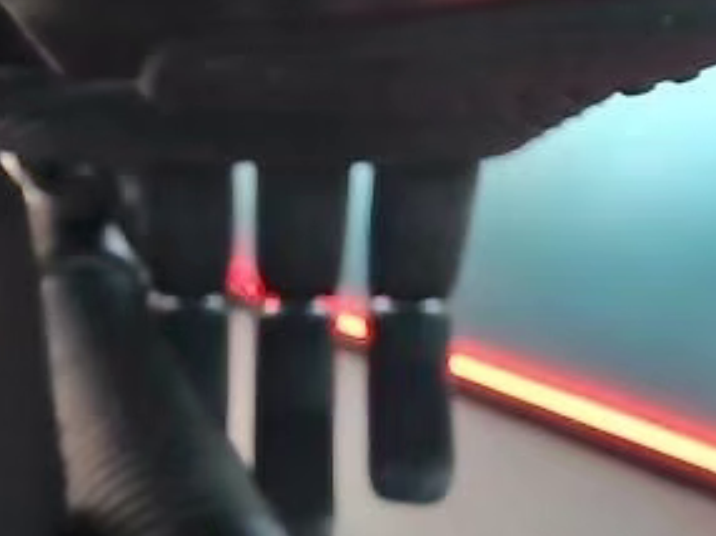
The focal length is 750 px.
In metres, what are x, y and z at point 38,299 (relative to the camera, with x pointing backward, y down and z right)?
(-0.072, 0.003, -0.032)

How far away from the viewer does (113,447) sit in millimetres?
87

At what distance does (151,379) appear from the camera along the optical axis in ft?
0.322

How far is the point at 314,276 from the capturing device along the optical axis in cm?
13.5

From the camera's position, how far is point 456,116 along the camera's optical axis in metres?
0.083

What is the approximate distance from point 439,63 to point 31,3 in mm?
33

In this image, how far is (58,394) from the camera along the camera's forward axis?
0.312ft

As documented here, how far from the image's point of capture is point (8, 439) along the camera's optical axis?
2.63 inches

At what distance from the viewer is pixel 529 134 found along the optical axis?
9.4 cm

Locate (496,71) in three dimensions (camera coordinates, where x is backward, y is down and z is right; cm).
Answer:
(-7.1, -1.6, 1.1)

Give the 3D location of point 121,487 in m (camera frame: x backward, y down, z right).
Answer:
(-0.082, 0.025, -0.027)

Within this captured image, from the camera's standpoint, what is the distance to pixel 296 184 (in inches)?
4.92

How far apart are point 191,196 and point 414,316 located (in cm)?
4.6

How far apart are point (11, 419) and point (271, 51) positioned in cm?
4.1

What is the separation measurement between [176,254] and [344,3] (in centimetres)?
6.7

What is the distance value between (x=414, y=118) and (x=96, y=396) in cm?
5.1

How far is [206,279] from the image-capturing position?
0.401 feet

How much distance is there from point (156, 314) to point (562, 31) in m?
0.072
